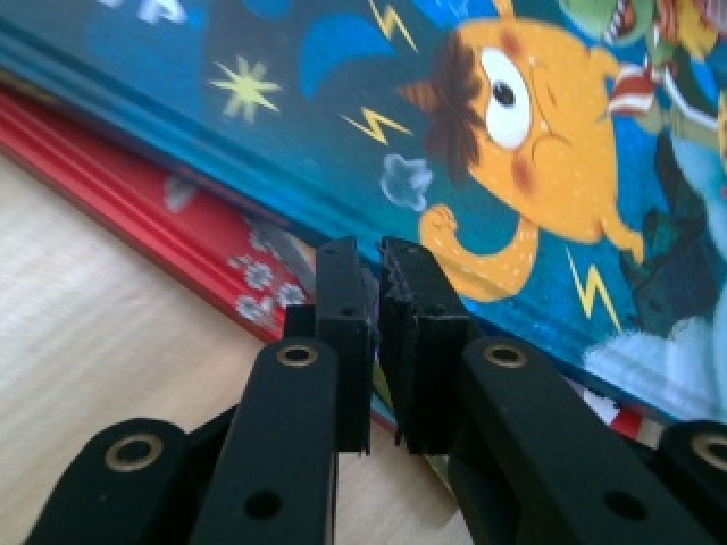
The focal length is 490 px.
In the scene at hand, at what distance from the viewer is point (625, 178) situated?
189mm

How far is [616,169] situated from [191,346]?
0.161 meters

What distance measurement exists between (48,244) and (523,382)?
11.7 centimetres

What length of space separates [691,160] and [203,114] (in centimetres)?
19.4

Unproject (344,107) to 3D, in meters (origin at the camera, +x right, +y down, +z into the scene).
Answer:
(-0.006, -0.045, 0.135)

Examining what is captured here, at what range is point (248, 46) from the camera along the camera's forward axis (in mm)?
123

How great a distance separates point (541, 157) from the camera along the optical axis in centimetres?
17.3

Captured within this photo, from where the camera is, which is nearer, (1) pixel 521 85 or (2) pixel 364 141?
(2) pixel 364 141

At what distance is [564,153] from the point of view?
0.584ft

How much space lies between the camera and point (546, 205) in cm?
16.9

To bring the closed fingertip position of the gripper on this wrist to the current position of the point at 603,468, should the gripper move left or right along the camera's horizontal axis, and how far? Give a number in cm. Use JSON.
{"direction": "right", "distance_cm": 2.5}

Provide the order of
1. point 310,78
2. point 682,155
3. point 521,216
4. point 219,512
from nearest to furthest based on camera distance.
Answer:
point 219,512 < point 310,78 < point 521,216 < point 682,155

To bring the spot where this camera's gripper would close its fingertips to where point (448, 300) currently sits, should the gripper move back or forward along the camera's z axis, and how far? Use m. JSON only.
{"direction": "back", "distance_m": 0.031}

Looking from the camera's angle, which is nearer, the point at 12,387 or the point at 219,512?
the point at 219,512

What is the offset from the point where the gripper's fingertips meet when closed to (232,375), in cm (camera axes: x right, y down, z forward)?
(-3.6, 2.2, 1.7)

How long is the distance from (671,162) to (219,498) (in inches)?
8.45

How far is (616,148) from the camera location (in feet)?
0.625

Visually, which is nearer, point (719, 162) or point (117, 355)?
point (117, 355)

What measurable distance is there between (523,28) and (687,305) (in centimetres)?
11.5

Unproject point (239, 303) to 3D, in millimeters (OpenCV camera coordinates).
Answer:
(-32, 8, 126)

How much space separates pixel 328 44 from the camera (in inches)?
5.41

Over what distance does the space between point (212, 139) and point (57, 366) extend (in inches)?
2.63

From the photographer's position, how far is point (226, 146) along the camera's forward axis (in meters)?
0.112

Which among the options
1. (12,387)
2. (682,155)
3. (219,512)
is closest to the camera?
(219,512)

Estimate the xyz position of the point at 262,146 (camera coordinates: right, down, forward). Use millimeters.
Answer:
(-25, -31, 118)

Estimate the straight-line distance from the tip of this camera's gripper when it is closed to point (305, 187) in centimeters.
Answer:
3.2

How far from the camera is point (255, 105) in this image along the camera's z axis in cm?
12.0
